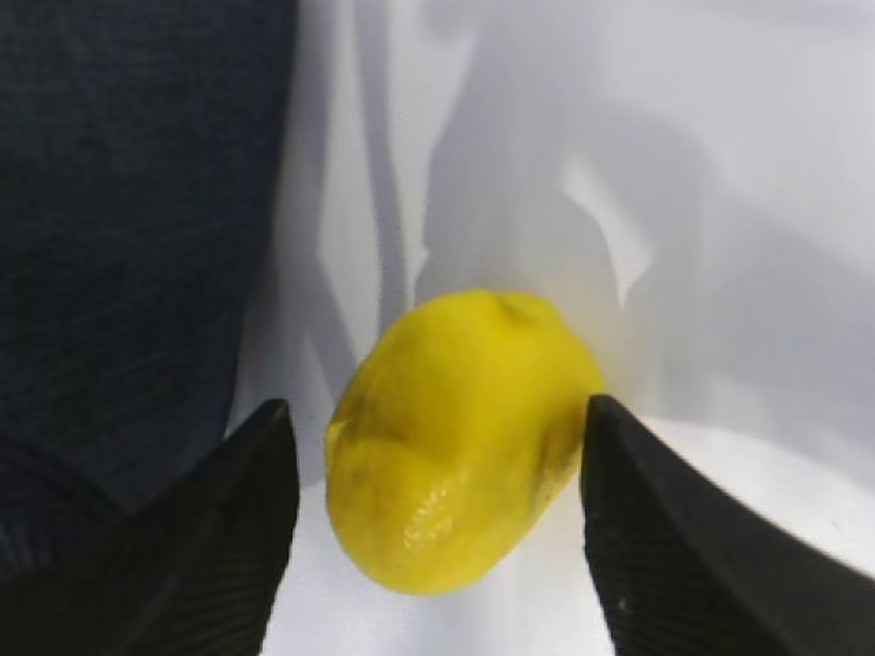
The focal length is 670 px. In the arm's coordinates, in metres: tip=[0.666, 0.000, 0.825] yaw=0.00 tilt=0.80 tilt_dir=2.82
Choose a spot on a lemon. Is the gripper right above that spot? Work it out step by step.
Lemon: at (460, 438)
Where the gripper would land: (435, 443)
Error right in the picture ≈ 0.004 m
Error up in the picture ≈ 0.002 m
Picture right, in the arm's axes = (cos(yaw), sin(yaw)) = (cos(0.00), sin(0.00)) = (1.000, 0.000)
Picture up, in the arm's axes = (-sin(yaw), cos(yaw)) = (0.000, 1.000)
Move = error right * picture right + error up * picture up = 0.004 * (1.000, 0.000) + 0.002 * (0.000, 1.000) = (0.004, 0.002) m
New position = tip + move = (0.666, 0.000) + (0.004, 0.002) = (0.670, 0.002) m
Length of the move = sqrt(0.004^2 + 0.002^2) = 0.004 m
Lined up (within 0.02 m)? 0.004 < 0.02, so yes
